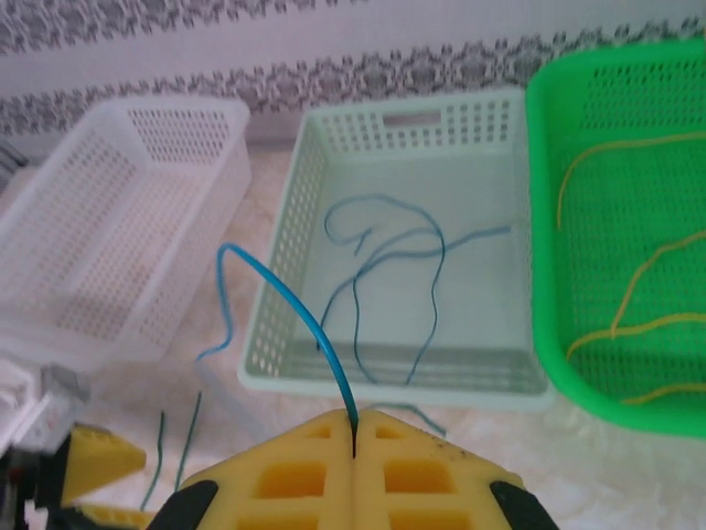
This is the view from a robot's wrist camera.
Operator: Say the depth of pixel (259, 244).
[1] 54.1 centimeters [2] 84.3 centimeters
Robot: [1]
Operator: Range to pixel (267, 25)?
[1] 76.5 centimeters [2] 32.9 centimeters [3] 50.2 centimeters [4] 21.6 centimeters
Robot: [3]
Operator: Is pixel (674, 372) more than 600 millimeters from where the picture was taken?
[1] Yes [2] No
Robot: [2]
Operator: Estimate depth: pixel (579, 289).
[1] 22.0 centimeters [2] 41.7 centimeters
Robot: [2]
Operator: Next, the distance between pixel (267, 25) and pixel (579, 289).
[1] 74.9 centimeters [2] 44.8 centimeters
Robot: [2]
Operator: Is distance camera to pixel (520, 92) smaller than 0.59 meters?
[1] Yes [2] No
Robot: [1]
